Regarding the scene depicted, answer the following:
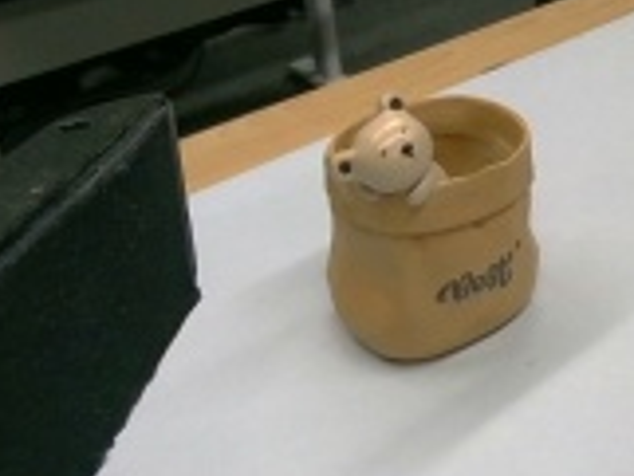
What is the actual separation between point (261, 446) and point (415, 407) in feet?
0.18

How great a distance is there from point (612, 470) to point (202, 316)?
185 mm

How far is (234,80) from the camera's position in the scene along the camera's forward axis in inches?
86.03

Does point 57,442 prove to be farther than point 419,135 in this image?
No

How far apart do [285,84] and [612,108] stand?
1.69m

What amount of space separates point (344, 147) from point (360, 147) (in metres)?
0.06

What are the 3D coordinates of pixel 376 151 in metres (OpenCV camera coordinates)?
(0.020, -0.028, 0.279)

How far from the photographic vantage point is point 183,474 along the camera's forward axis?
313 mm

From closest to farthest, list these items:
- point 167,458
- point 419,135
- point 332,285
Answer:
point 419,135
point 167,458
point 332,285

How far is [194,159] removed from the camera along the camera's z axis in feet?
1.77

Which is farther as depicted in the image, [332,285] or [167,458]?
[332,285]

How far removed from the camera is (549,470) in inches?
11.11

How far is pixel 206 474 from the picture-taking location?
31.1cm

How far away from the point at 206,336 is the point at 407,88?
0.895 ft

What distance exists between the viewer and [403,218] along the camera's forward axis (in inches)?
11.71

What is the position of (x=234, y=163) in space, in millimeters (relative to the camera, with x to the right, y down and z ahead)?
(-46, -45, 525)

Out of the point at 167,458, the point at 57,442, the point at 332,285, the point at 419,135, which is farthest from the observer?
the point at 332,285

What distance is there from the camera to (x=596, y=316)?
33.8 centimetres

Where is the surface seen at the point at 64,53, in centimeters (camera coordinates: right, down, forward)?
(-48.6, -37.2, 181.2)

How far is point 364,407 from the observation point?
32.3cm

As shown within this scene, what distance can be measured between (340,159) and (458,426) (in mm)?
104

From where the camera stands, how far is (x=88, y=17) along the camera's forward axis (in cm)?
179.5

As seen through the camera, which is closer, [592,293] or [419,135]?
[419,135]
